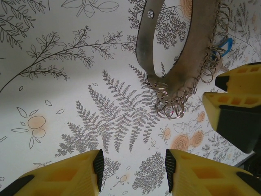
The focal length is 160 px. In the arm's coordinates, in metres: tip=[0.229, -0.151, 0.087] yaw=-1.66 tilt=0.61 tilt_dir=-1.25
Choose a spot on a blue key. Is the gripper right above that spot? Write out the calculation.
Blue key: pixel (223, 44)
Going straight down, the gripper lands at: (93, 119)
Offset right in the picture ~ 0.202 m
Offset up in the picture ~ 0.079 m
Picture right, in the arm's axes = (cos(yaw), sin(yaw)) = (cos(-1.66), sin(-1.66)) = (-0.089, -0.996)
Picture up, in the arm's axes = (-sin(yaw), cos(yaw)) = (0.996, -0.089)
Move = offset right * picture right + offset up * picture up = 0.202 * (-0.089, -0.996) + 0.079 * (0.996, -0.089) = (0.061, -0.208) m
Goal = tip + move = (0.229, -0.151) + (0.061, -0.208) = (0.290, -0.359) m
Length of the move = sqrt(0.061**2 + (-0.208)**2) = 0.217 m
Lined up (within 0.02 m)? 0.217 >= 0.02, so no
